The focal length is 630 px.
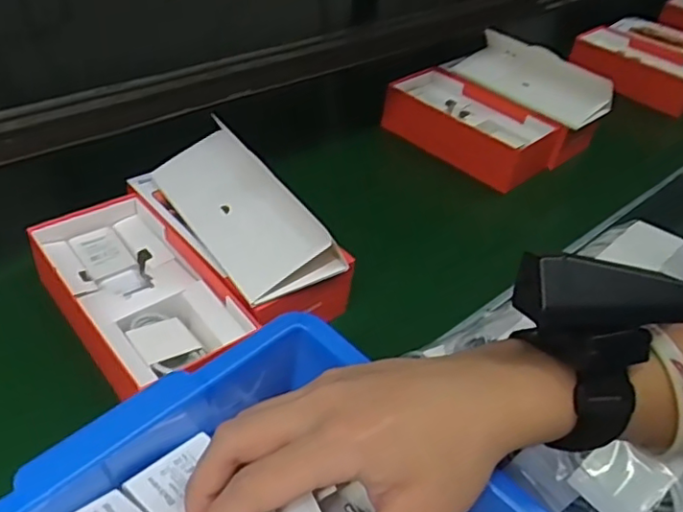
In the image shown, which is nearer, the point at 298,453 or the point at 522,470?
the point at 298,453

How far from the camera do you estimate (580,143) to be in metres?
0.72

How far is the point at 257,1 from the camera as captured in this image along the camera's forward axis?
1.51 meters

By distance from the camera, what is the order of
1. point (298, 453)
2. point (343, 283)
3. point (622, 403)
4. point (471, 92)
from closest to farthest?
point (298, 453) < point (622, 403) < point (343, 283) < point (471, 92)

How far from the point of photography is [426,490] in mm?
251

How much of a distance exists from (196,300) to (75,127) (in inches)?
12.14

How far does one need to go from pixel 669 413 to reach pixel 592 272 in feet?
0.26

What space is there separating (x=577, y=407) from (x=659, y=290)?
0.06m

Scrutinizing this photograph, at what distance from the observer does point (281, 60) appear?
80.5 centimetres

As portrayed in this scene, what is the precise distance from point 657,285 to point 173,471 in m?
0.24

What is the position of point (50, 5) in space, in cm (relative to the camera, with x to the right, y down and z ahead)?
(-46.0, -39.6, 98.4)

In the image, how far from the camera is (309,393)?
27.4 centimetres

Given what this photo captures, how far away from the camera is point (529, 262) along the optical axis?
27.3cm

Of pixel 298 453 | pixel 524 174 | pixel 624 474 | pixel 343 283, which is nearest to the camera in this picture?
pixel 298 453

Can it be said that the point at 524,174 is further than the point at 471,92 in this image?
No

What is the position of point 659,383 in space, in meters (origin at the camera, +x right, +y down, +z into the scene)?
(0.145, 0.058, 0.287)

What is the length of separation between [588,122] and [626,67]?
23.3 cm

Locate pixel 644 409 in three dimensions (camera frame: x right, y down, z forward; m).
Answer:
(0.143, 0.073, 0.298)

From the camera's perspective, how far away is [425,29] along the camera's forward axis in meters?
0.88

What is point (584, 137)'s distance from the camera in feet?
2.33

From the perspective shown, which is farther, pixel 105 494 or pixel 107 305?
pixel 107 305

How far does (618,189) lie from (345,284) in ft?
1.43

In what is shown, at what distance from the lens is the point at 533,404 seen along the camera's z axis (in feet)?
0.90
